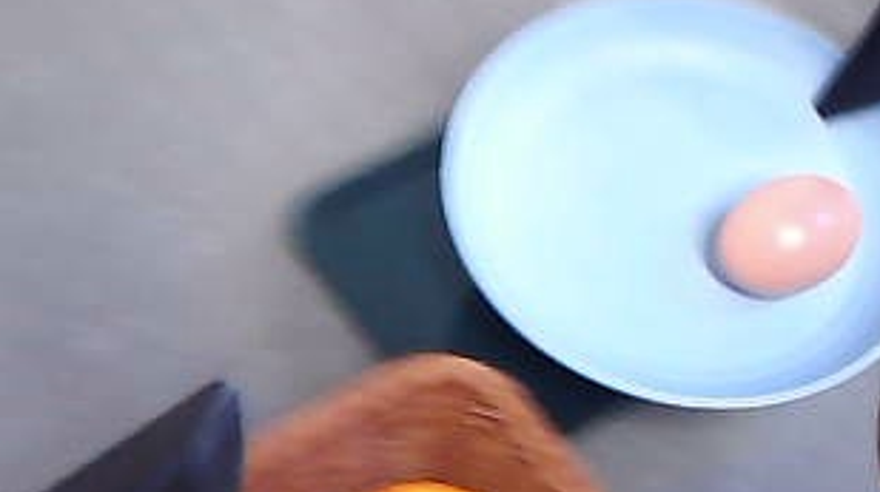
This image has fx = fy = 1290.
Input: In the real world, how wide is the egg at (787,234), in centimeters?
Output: 6.6 centimeters.
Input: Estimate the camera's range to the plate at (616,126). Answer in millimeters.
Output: 644 millimeters.
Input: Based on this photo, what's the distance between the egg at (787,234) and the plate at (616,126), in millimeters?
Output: 116 millimeters.
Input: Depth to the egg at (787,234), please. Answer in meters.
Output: 0.566 meters.
